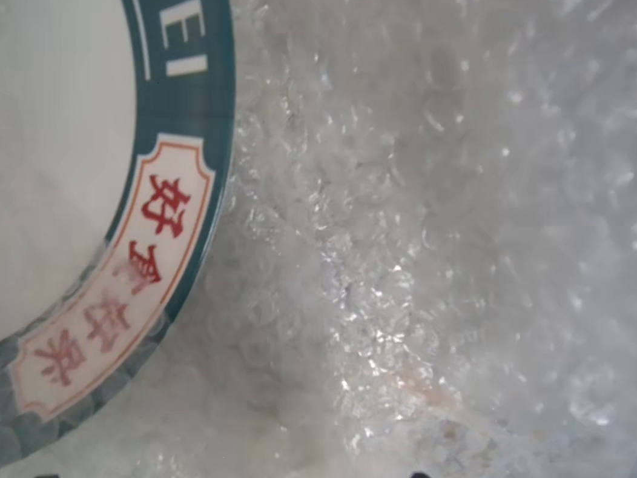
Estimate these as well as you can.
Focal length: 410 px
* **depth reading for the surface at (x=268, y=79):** 9.7 centimeters
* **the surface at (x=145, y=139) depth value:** 9.1 centimeters
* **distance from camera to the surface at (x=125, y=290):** 9.6 centimeters
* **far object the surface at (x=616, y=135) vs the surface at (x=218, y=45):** The surface at (x=616, y=135)
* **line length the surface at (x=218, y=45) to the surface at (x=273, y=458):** 10.4 centimeters
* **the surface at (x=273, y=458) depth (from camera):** 11.6 centimeters
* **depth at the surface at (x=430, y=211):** 11.5 centimeters
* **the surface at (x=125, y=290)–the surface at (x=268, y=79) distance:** 6.0 centimeters
